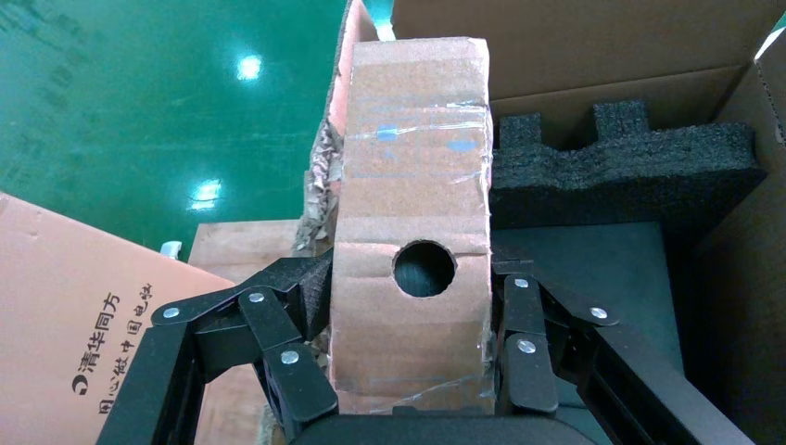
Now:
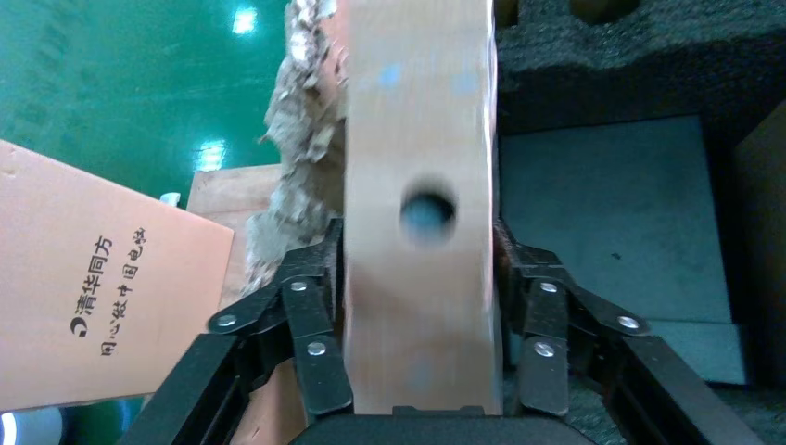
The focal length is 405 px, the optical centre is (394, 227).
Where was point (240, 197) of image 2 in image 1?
[243, 251]
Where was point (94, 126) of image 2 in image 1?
[99, 171]
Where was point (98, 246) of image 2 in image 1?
[107, 302]
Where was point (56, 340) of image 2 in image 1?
[56, 399]
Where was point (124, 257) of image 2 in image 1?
[130, 313]
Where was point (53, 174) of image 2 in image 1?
[71, 234]
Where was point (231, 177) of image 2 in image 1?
[235, 230]
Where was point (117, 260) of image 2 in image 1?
[123, 317]
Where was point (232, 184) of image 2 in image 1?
[236, 237]
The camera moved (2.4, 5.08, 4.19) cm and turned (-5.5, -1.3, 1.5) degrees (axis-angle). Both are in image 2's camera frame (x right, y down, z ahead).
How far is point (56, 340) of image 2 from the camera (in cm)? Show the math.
Match in image 1: (56, 399)
Lens distortion: small
With the camera's turn undone = (56, 399) rotated by (5.5, 1.3, -1.5) degrees = (87, 360)
Shift in x = 87 − 56 = 31 px
Pixels from centre = 87 − 394 = -307 px
Depth = (focal length × move right − pixels from centre × move ahead) ÷ shift = (405 × 2.4 − (-307) × 4.19) ÷ 31 = (972 − (-1286.33)) ÷ 31 = 2258.33 ÷ 31 = 72.8 cm
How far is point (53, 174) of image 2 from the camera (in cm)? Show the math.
Match in image 1: (71, 234)
Lens distortion: small
With the camera's turn undone = (71, 234) rotated by (5.5, 1.3, -1.5) degrees = (85, 203)
Shift in x = 85 − 53 = 32 px
Pixels from centre = 85 − 394 = -309 px
Depth = (focal length × move right − pixels from centre × move ahead) ÷ shift = (405 × 2.4 − (-309) × 4.19) ÷ 32 = (972 − (-1294.71)) ÷ 32 = 2266.71 ÷ 32 = 70.8 cm
